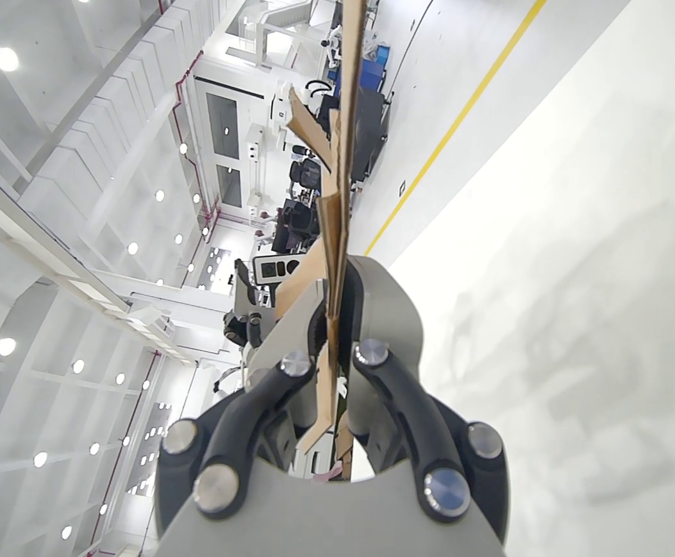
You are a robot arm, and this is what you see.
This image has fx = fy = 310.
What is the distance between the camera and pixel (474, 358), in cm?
35.5 cm.
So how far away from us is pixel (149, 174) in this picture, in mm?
5535 mm.
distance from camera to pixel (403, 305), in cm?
9.7 cm.
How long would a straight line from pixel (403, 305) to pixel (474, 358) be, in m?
0.306 m.
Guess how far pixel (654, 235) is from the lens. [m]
0.190 m.
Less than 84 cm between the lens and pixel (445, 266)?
Yes.
